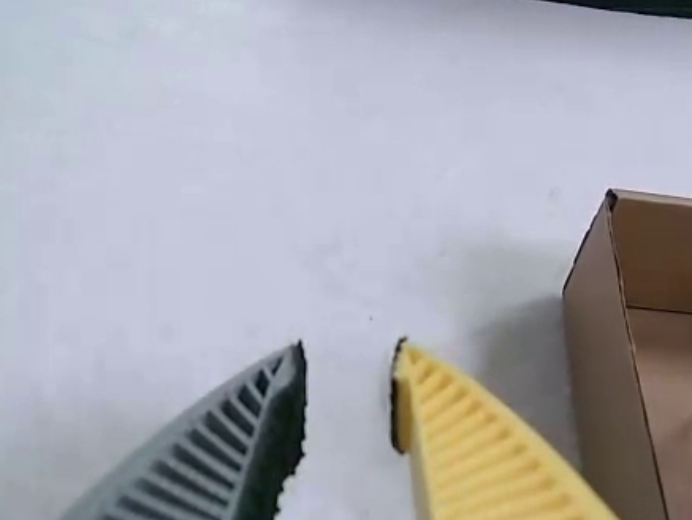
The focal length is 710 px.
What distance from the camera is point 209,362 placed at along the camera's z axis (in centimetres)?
23.7

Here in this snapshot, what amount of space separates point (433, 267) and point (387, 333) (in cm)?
3.7

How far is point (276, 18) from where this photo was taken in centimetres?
38.4

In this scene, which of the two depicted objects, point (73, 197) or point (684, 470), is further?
point (73, 197)

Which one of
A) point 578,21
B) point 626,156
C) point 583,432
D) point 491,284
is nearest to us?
point 583,432

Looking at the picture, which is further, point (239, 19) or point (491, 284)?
point (239, 19)

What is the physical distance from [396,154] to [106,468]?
174 millimetres

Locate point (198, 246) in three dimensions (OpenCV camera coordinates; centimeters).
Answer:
(-5.5, -0.5, 27.0)

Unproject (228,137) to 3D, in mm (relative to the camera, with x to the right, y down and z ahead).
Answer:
(-52, -54, 315)

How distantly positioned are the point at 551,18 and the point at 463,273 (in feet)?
0.69

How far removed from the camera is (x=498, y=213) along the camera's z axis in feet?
0.97

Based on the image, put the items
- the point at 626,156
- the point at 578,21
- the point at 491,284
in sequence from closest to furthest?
the point at 491,284 → the point at 626,156 → the point at 578,21

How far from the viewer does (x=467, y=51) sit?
37.6cm

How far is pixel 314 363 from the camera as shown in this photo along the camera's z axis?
9.45 inches

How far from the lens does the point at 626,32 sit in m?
0.40

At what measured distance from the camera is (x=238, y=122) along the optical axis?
0.32 metres

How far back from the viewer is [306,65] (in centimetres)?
35.6

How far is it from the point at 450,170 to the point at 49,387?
179 mm

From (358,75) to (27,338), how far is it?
0.20 m

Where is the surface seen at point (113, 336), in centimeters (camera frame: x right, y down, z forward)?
(-7.7, 2.5, 24.1)

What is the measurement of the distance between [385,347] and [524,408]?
0.163ft

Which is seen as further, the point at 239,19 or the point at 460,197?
the point at 239,19

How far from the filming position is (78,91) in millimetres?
328
